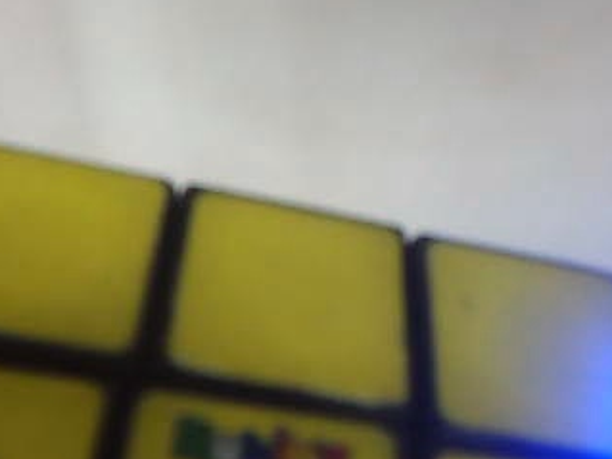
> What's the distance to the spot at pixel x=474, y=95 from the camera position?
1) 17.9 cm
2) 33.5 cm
1
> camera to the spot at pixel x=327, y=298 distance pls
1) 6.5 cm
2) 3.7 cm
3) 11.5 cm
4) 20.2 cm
1
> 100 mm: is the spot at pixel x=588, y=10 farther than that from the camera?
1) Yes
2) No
1
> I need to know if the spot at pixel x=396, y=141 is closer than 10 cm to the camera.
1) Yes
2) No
2
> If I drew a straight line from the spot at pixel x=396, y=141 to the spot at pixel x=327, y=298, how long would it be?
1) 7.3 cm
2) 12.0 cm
2
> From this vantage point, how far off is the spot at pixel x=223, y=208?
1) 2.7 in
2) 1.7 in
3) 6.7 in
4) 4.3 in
1
